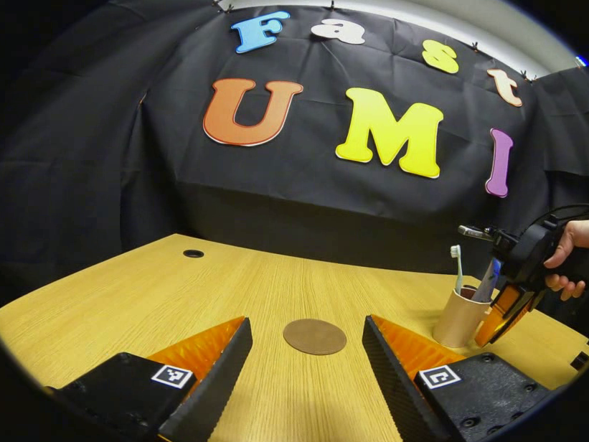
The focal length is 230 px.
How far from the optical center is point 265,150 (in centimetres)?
62.4

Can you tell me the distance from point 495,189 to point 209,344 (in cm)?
90.4

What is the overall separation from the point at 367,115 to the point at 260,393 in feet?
2.480

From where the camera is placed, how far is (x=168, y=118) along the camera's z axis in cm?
57.9

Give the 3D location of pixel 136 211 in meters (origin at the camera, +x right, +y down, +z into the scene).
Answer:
(-0.506, -0.039, 0.608)

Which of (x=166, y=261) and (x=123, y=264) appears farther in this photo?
(x=166, y=261)

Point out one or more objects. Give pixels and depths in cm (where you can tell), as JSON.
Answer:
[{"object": "worktop", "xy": [143, 301], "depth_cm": 26.8}, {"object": "cup", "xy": [461, 317], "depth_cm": 24.0}, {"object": "toothbrush", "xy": [460, 279]}, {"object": "coaster", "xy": [315, 337], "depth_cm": 27.6}]

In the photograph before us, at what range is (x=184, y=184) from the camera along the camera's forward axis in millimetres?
623

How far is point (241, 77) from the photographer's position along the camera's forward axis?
23.73 inches

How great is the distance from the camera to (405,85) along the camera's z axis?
0.587 meters

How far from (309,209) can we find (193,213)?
0.346 meters

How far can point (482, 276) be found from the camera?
0.676 m

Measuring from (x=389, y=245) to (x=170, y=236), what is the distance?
675 millimetres

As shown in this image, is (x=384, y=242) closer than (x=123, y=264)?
No

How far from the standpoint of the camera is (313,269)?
0.583 metres

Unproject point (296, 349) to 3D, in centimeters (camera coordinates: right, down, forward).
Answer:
(0.0, 18.1, 24.5)

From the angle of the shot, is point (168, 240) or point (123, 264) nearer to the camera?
point (123, 264)

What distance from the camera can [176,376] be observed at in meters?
0.062
